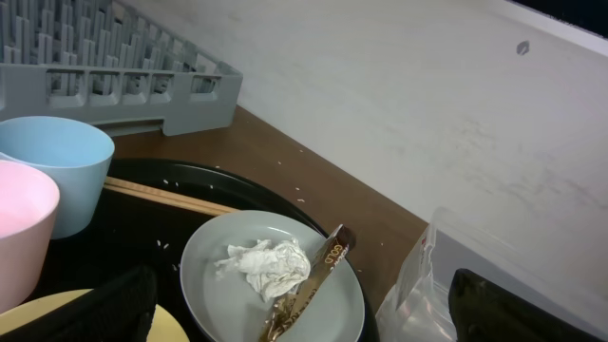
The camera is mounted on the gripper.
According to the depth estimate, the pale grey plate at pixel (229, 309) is 10.8 inches from the camera.
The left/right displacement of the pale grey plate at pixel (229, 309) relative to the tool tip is 2.6 inches left.
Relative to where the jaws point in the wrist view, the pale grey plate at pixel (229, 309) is 6.2 inches down.
